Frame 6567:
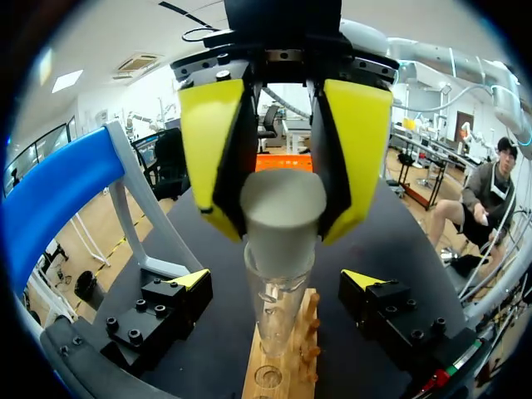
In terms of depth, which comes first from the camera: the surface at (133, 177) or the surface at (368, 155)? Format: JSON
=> {"result": "surface at (368, 155)"}
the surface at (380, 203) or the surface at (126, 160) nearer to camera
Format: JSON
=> {"result": "surface at (126, 160)"}
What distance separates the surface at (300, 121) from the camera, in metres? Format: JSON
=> {"result_m": 2.034}
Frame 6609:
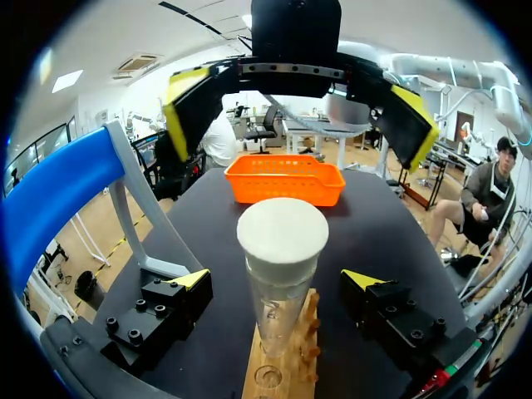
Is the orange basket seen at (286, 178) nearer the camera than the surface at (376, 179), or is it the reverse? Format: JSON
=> {"result": "orange basket seen at (286, 178)"}
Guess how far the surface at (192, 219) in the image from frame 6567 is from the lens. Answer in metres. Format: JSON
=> {"result_m": 0.410}
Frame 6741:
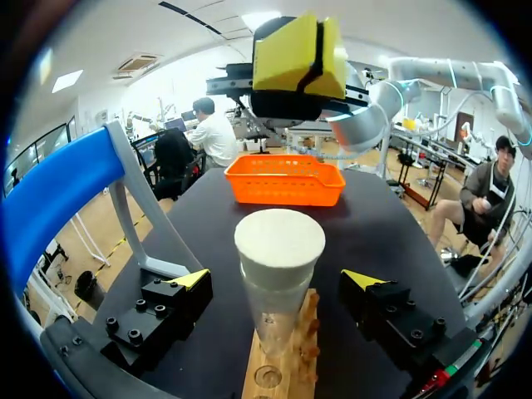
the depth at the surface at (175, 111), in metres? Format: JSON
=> {"result_m": 2.611}
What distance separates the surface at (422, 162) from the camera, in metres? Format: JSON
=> {"result_m": 3.091}
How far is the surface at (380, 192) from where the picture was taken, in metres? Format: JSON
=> {"result_m": 0.497}
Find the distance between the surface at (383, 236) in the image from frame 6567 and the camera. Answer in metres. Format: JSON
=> {"result_m": 0.335}
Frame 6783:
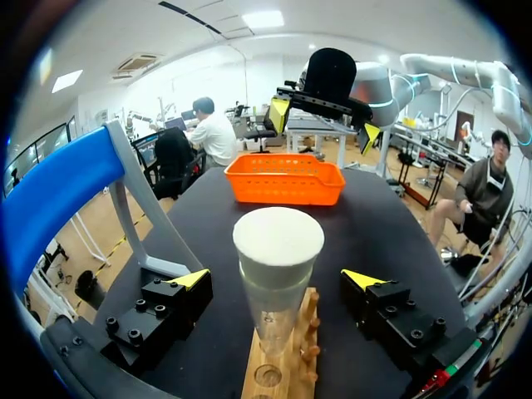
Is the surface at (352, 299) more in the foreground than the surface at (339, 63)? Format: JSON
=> {"result": true}
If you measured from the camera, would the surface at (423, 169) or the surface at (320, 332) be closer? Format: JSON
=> {"result": "surface at (320, 332)"}
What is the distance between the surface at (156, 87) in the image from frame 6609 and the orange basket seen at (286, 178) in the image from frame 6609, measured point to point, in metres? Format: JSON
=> {"result_m": 5.511}
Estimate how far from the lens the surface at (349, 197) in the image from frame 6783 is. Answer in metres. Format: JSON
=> {"result_m": 0.469}
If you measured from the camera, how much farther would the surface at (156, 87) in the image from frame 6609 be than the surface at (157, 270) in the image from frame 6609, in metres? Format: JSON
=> {"result_m": 2.973}
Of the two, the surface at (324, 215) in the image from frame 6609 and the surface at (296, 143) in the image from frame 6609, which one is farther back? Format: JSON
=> {"result": "surface at (296, 143) in the image from frame 6609"}
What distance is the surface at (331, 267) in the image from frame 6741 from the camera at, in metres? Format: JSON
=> {"result_m": 0.284}
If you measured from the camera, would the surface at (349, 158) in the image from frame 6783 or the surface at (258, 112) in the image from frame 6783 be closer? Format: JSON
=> {"result": "surface at (349, 158) in the image from frame 6783"}
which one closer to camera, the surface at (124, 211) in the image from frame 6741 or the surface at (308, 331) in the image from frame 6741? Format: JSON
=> {"result": "surface at (308, 331) in the image from frame 6741"}
